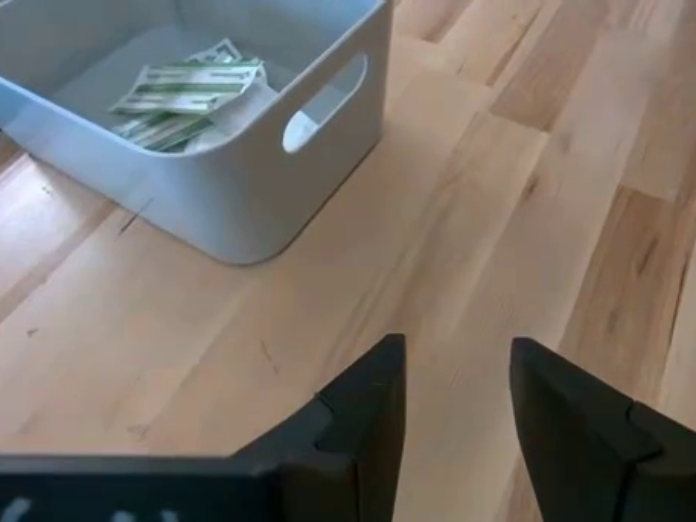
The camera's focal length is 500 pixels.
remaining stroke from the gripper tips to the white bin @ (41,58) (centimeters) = 20
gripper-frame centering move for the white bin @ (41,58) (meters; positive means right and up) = [-0.22, 0.08]
